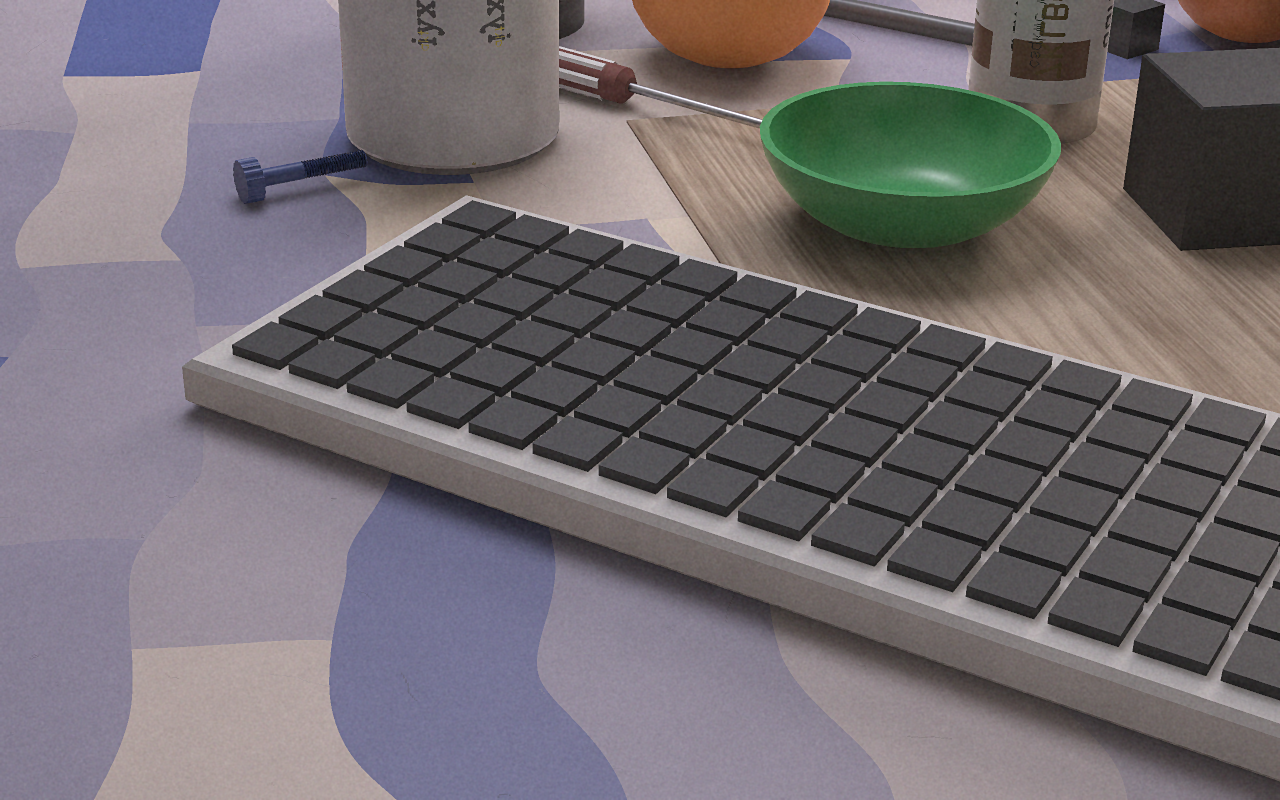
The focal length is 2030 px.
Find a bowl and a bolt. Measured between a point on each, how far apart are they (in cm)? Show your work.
Bowl: at (908, 158), depth ≈ 67.6 cm
Bolt: at (260, 178), depth ≈ 65.1 cm
Difference in the image plane ≈ 21.1 cm
Depth difference = 67.6 − 65.1 = 2.5 cm
Distance = √(difference in the image plane² + depth difference²) = √(21.1² + 2.5²) = 21.2 cm
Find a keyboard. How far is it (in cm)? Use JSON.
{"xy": [807, 458], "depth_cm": 49.1}
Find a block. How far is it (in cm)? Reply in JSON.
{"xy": [1135, 27], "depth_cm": 78.4}
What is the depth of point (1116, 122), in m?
0.73
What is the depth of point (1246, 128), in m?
0.62
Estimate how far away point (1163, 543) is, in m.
0.46
